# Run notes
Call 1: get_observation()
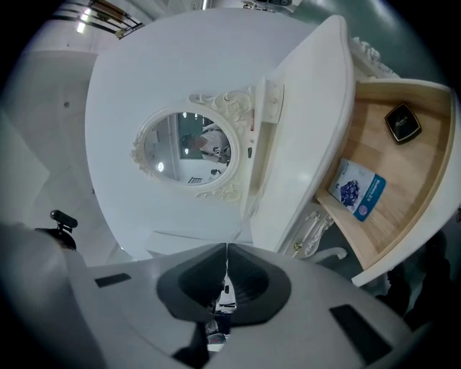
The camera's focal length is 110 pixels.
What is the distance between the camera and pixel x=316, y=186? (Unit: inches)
Depth: 8.4 inches.
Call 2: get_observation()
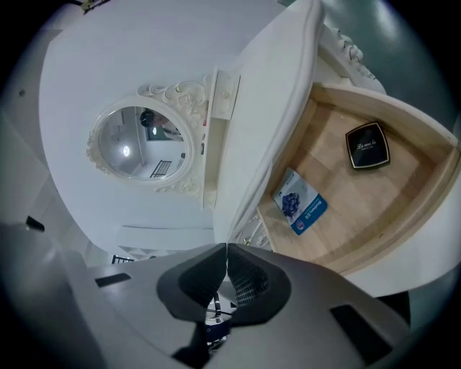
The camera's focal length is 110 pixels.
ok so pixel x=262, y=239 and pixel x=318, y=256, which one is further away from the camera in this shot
Pixel x=262, y=239 sits farther back.
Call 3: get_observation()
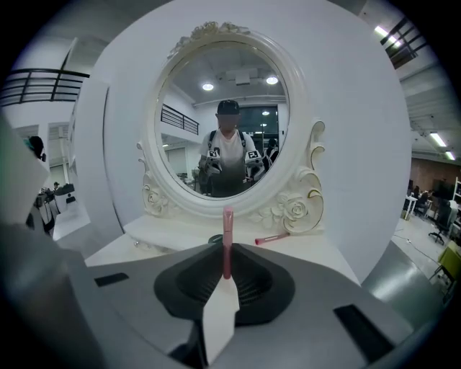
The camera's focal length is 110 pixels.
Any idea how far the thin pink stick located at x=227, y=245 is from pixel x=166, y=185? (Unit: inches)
roughly 13.0 inches
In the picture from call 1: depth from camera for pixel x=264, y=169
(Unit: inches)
22.4 inches or so.
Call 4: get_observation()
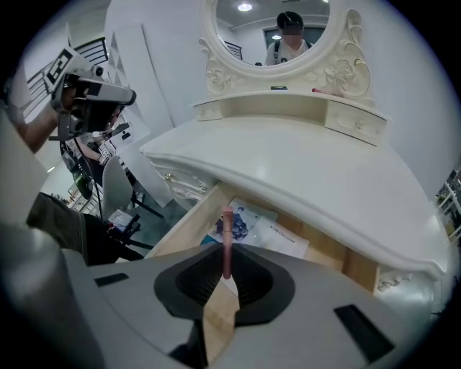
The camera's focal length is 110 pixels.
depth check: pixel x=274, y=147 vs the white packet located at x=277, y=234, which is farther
That's the white packet located at x=277, y=234.
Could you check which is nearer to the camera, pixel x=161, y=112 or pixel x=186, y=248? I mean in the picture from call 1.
Pixel x=161, y=112 sits closer.
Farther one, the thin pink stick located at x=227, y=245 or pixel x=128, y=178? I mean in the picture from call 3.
Pixel x=128, y=178, it's more distant.
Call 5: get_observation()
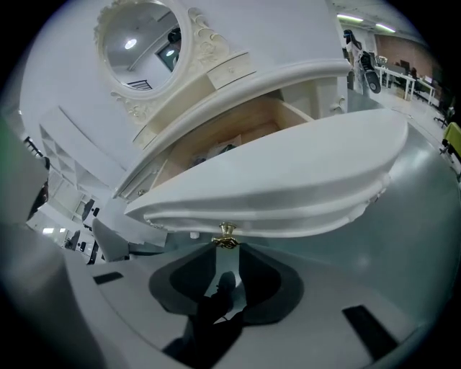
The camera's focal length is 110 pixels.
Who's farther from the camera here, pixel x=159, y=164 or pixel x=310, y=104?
I think pixel x=159, y=164.
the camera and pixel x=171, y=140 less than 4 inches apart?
No
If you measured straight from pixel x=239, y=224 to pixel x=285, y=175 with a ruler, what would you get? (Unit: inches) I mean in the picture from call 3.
My estimate is 7.6 inches.
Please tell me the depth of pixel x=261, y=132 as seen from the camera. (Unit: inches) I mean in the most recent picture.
I'd estimate 9.7 inches.
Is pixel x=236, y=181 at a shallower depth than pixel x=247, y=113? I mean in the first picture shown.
No
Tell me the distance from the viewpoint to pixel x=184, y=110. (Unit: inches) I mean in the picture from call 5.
Pixel x=184, y=110 sits about 18.3 inches away.
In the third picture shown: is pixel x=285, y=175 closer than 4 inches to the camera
No
